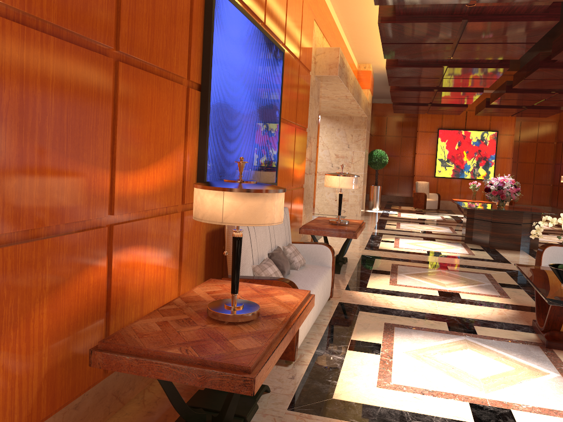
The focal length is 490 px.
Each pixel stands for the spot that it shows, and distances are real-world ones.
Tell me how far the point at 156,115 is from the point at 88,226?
0.79 m

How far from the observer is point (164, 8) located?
274 cm

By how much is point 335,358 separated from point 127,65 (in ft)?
8.00

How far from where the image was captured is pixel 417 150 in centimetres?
1756

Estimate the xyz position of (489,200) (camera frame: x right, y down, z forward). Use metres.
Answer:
(6.93, 0.29, 16.27)

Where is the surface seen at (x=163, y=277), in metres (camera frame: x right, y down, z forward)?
(-0.72, 0.52, 2.95)

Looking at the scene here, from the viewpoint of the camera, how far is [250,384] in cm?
185

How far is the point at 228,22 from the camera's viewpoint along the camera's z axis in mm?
3567

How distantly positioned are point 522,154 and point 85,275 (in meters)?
19.5

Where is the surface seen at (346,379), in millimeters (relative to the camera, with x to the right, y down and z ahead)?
(427, 1233, 3195)

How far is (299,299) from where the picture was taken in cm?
283

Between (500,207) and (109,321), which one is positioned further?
(500,207)

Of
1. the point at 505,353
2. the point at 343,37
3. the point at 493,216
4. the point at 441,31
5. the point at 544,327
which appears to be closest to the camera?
the point at 505,353

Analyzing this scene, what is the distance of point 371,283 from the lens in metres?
5.83

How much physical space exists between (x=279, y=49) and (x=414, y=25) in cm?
239

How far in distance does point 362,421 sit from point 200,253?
1540 mm

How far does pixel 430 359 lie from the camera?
3.61 meters

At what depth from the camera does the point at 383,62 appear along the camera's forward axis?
13.0 meters

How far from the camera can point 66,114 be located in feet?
6.60

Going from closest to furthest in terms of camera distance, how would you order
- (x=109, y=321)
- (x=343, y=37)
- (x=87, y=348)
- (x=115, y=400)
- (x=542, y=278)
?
1. (x=87, y=348)
2. (x=109, y=321)
3. (x=115, y=400)
4. (x=542, y=278)
5. (x=343, y=37)

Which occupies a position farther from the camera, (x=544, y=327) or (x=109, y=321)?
(x=544, y=327)

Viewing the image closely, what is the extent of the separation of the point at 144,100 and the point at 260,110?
1987mm

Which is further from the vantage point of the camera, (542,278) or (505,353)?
(542,278)
